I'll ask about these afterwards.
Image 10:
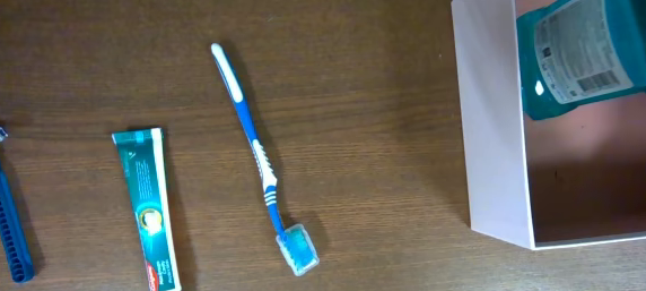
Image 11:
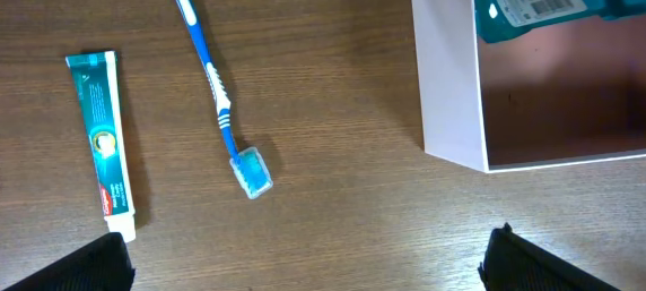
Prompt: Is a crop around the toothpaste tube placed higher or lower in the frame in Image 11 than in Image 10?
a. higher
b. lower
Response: a.

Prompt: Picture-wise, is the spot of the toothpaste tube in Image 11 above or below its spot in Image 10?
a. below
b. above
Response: b.

